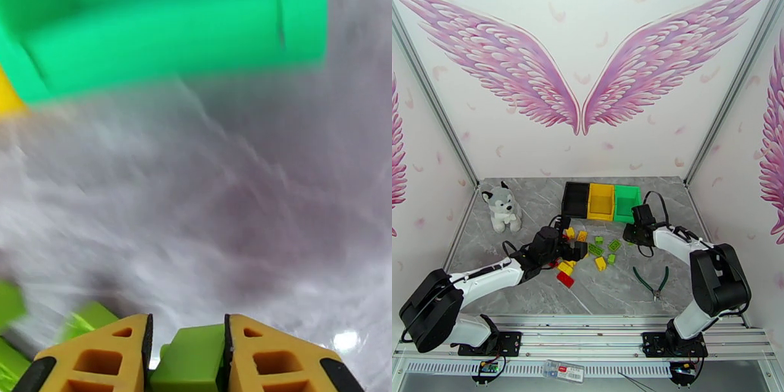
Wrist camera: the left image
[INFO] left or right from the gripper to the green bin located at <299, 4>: right
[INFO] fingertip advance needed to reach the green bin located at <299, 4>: 1.6 in
